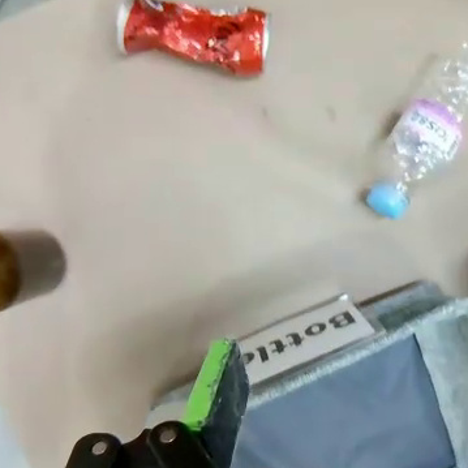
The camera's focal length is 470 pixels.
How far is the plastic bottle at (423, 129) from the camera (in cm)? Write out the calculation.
Physical span ≈ 5.3 cm
Endpoints: (400, 118), (457, 147)
Span in pixels = √((457 - 400)² + (147 - 118)²) = 64 px
Distance from the camera = focal length · physical span / span in pixels = 470 · 5.3 / 64 = 38.9 cm
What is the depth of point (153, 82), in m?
0.381
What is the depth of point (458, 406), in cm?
40.3
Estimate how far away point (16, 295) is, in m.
0.273
